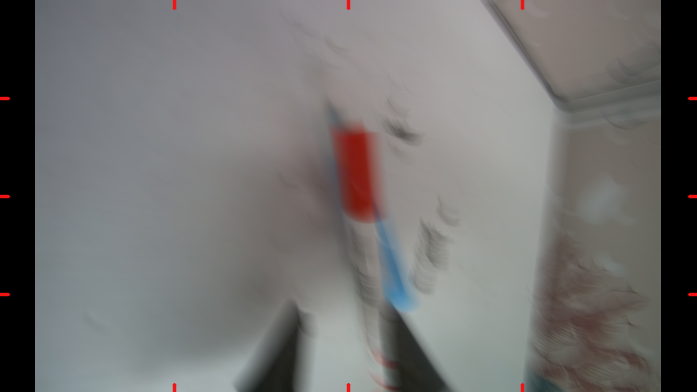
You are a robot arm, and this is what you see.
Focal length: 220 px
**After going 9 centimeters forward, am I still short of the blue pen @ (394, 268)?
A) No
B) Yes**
A

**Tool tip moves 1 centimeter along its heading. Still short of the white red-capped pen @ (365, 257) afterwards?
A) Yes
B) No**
A

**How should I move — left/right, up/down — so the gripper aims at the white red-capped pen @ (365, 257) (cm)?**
Right: 1.1 centimeters and up: 0.9 centimeters.

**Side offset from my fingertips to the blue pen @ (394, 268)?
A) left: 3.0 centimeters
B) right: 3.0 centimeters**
B

